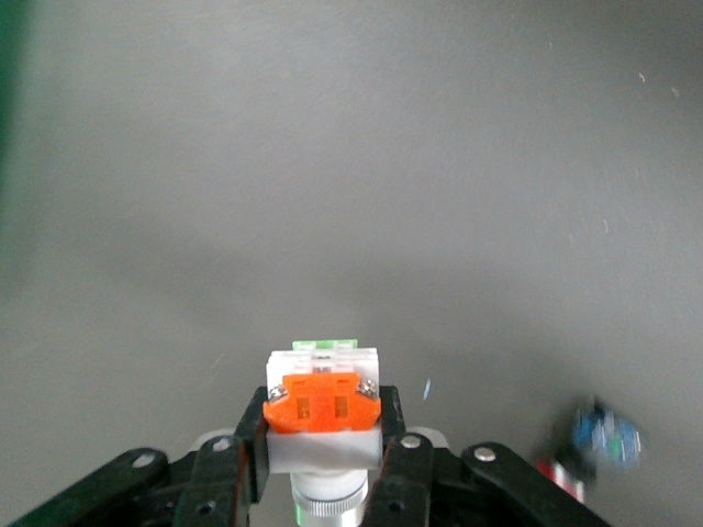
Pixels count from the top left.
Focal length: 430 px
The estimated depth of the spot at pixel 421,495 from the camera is 8.8 centimeters.
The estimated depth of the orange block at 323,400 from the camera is 13.2 centimeters.
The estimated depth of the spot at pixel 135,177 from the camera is 30.7 centimeters.
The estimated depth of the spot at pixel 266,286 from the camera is 32.0 centimeters.
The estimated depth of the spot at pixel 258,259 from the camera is 31.5 centimeters.
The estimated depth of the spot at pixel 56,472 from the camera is 37.9 centimeters.
